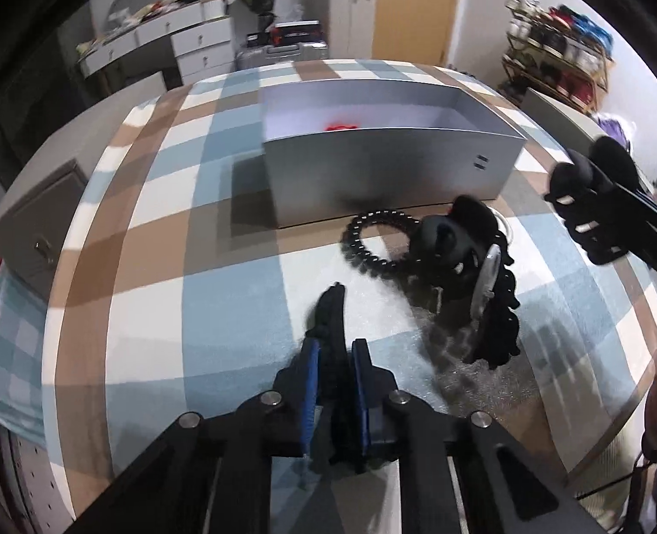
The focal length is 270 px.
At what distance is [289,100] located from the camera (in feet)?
0.589

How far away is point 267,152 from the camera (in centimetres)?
12.1

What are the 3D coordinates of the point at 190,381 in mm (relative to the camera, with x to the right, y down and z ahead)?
(-72, 58, 115)

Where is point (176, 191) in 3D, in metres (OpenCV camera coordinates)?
(-0.129, -0.066, 0.195)

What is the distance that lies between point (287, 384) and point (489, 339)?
4.22 inches

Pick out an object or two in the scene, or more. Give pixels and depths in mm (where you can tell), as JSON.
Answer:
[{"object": "black spiral hair tie", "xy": [369, 241]}, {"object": "open grey box", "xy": [390, 176], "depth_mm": 152}, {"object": "long black hair clip", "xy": [332, 315], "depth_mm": 128}]

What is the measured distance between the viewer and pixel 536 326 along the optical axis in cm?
12.9

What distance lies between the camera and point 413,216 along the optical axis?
17.5cm

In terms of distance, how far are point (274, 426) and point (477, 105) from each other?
26.0 cm

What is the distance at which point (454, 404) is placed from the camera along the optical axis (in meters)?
0.109

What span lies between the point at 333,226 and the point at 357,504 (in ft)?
0.518

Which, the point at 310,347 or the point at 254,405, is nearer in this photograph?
the point at 254,405

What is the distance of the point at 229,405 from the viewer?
4.33 inches

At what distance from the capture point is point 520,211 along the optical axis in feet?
0.605

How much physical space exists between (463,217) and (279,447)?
0.133m

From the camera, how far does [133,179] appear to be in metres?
0.213

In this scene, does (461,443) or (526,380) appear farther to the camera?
(526,380)

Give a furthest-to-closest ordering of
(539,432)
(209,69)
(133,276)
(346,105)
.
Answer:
(209,69) > (346,105) > (133,276) > (539,432)
